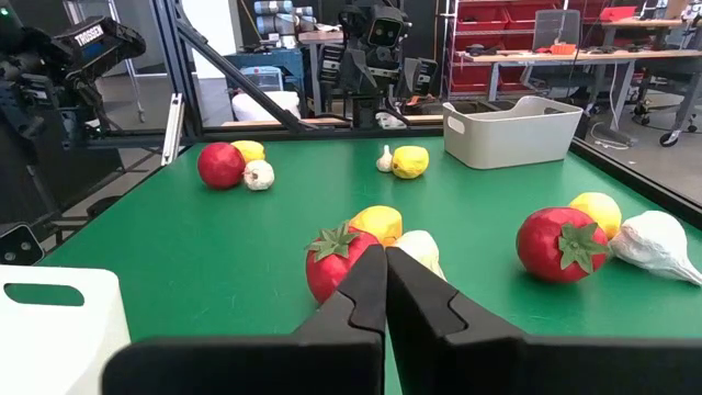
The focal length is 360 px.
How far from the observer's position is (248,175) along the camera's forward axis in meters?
0.50

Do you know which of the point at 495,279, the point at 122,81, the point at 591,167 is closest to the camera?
the point at 495,279

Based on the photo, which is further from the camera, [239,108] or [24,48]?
[239,108]

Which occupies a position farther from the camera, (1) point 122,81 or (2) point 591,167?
(1) point 122,81

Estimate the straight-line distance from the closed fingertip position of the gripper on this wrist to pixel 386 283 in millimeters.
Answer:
28

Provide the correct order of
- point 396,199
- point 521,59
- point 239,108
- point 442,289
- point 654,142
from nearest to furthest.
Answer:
point 442,289 → point 396,199 → point 239,108 → point 521,59 → point 654,142

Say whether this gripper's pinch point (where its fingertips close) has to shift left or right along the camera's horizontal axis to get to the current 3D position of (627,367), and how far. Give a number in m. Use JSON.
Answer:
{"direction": "right", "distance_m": 0.018}

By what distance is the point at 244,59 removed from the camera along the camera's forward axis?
256.5 cm

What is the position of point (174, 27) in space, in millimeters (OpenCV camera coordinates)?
(-323, -314, 644)

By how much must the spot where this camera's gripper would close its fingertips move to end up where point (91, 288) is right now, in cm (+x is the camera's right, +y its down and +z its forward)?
(-17.2, 3.6, 10.9)

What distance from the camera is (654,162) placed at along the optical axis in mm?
2492

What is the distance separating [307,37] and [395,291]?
2734 millimetres

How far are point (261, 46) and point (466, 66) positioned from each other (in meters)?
1.96

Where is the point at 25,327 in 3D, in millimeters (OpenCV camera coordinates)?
(-221, 86, 239)

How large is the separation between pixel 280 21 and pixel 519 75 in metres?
2.23

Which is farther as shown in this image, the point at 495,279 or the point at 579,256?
the point at 495,279

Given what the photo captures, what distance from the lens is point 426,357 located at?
0.218 ft

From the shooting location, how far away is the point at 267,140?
2.421ft

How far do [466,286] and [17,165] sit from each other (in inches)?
108.39

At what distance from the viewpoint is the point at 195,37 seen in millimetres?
655

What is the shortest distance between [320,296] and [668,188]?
1.547ft

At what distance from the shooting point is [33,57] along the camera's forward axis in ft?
2.18

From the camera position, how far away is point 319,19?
8.694ft

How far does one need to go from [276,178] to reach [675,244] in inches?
18.88

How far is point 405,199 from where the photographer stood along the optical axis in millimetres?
479

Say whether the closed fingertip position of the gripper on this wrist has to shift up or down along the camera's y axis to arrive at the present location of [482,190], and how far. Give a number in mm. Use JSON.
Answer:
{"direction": "up", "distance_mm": 32}

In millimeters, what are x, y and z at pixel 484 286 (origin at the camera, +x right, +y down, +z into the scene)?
(119, 78, 318)
